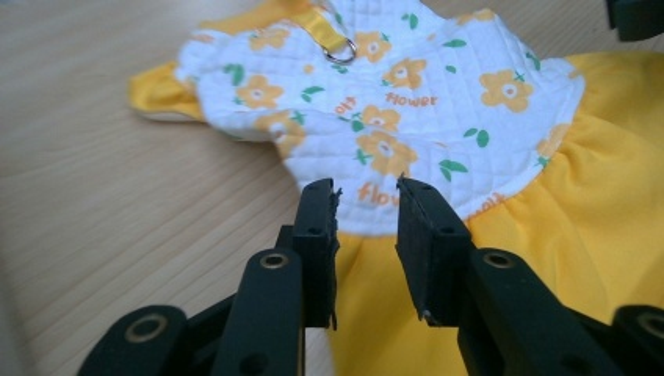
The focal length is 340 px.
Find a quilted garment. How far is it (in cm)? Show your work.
Pixel: (445, 110)
Edges: (205, 117), (572, 117)
Size in pixels = 572 − 205 = 367 px
True size ≈ 20.0 cm
Depth = focal length × true size ÷ size in pixels = 340 × 20.0 ÷ 367 = 18.5 cm
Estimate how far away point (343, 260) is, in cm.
12.5
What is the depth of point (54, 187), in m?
0.192
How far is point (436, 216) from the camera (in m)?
0.078
